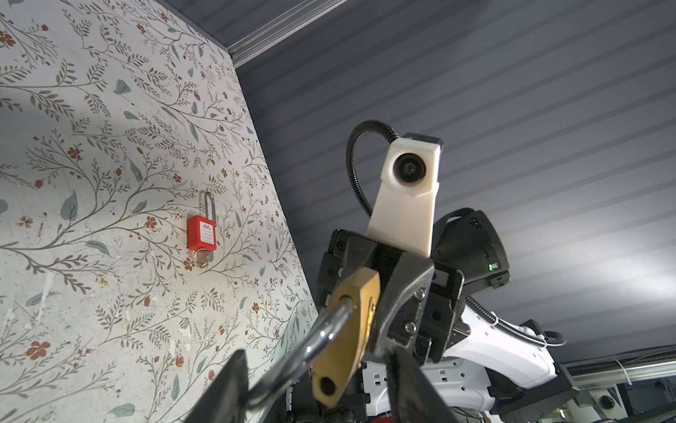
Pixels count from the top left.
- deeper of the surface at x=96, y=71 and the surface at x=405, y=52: the surface at x=405, y=52
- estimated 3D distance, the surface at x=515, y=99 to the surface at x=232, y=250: 697 mm
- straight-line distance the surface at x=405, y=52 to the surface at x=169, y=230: 656 mm
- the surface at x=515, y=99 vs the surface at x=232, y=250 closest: the surface at x=232, y=250
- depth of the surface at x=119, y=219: 307 mm
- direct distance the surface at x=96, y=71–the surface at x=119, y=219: 189 mm
